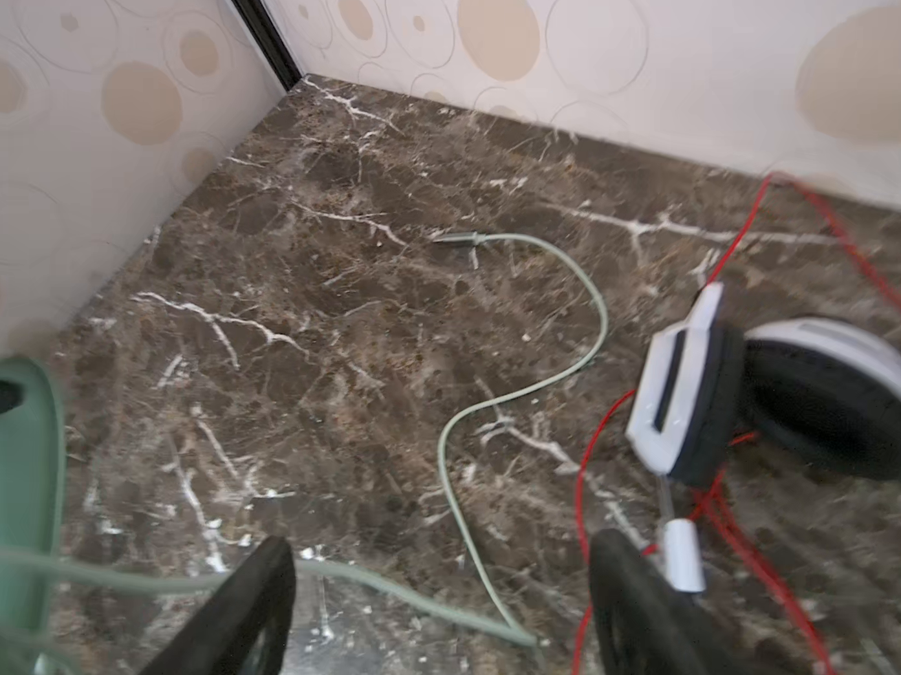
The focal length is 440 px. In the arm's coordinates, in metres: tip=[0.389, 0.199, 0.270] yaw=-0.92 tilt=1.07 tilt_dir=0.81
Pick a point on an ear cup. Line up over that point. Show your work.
Ear cup: pixel (815, 407)
Spot straight below the gripper: (536, 592)
Error right in the picture ≈ 0.171 m
Error up in the picture ≈ 0.079 m
Picture right, in the arm's axes = (cos(yaw), sin(yaw)) = (cos(-0.92), sin(-0.92)) = (0.606, -0.796)
Picture up, in the arm's axes = (-sin(yaw), cos(yaw)) = (0.796, 0.606)
Move = error right × picture right + error up × picture up = 0.171 × (0.606, -0.796) + 0.079 × (0.796, 0.606) = (0.167, -0.088) m
New position = tip + move = (0.389, 0.199) + (0.167, -0.088) = (0.556, 0.111) m
Distance to move = √(0.167² + (-0.088)²) = 0.189 m
Lined up to begin with (within 0.02 m)? 0.189 ≥ 0.02, so no
